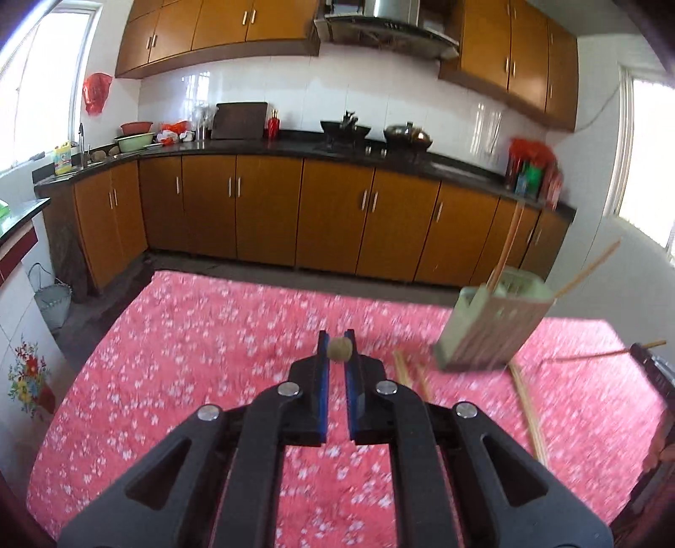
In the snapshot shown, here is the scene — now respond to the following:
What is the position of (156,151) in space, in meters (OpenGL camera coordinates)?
(-1.171, 0.805, -1.248)

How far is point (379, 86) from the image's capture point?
58.12 inches

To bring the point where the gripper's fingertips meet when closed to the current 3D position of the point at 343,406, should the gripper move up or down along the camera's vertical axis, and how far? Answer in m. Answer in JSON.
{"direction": "down", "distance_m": 0.113}

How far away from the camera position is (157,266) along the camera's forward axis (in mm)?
1496

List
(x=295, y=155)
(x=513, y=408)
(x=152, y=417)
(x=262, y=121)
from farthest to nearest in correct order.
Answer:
(x=262, y=121), (x=295, y=155), (x=513, y=408), (x=152, y=417)

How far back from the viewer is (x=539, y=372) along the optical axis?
325 millimetres

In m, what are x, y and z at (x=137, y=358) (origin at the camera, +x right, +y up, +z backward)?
(-0.259, -0.108, -0.252)

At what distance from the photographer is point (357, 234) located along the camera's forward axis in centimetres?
148.4

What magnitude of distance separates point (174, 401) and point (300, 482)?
6.33 inches

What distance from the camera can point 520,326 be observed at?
275 millimetres

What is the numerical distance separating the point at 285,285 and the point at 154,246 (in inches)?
42.17

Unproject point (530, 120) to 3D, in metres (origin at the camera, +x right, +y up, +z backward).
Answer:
(1.670, 1.332, -1.455)

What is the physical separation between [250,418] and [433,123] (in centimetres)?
207.3

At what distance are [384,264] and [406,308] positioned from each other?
1.170 metres

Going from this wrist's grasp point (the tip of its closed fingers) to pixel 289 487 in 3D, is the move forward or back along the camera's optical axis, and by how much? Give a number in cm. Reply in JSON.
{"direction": "forward", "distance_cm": 4.6}

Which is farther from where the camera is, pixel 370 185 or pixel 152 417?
pixel 370 185

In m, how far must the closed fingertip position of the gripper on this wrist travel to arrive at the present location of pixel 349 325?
0.255

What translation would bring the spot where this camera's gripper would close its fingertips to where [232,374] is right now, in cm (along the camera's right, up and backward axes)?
(-12.3, -8.3, -14.5)

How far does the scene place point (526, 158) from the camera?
4.842 ft

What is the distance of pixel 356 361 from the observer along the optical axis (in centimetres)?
9.5

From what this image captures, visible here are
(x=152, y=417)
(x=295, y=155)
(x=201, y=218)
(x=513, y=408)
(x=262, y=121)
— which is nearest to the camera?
(x=152, y=417)

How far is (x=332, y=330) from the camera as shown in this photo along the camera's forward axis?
1.210 ft

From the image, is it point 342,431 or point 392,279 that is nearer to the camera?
point 342,431

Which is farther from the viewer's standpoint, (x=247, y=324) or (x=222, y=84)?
(x=222, y=84)

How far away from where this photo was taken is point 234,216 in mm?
1438

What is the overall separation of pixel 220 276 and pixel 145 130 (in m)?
1.443

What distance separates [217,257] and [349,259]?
2.991ft
